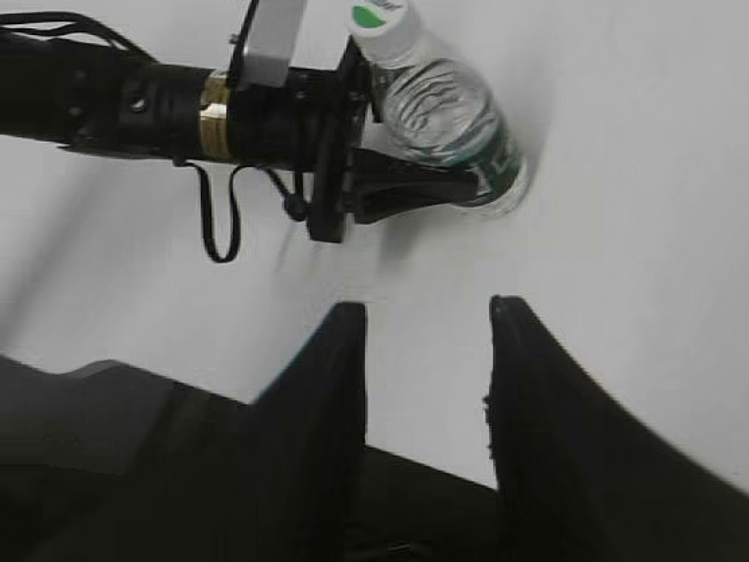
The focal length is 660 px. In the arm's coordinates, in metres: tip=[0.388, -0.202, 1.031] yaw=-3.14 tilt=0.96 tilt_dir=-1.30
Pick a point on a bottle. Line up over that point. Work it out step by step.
Bottle: at (451, 124)
Going straight down, the gripper lands at: (604, 485)
Gap right in the image ~ -0.042 m
Gap up in the image ~ 0.164 m
Image right, in the arm's axes = (cos(yaw), sin(yaw)) = (cos(-3.14), sin(-3.14)) = (-1.000, -0.002)
Image up, in the arm's axes = (-sin(yaw), cos(yaw)) = (0.002, -1.000)
Move = gap right * image right + gap up * image up = -0.042 * (-1.000, -0.002) + 0.164 * (0.002, -1.000) = (0.042, -0.164) m
Target = tip + move = (0.388, -0.202) + (0.042, -0.164) = (0.430, -0.366) m
Length of the move = sqrt(0.042**2 + (-0.164)**2) = 0.169 m
Lined up before the move (within 0.02 m)? 0.169 >= 0.02, so no
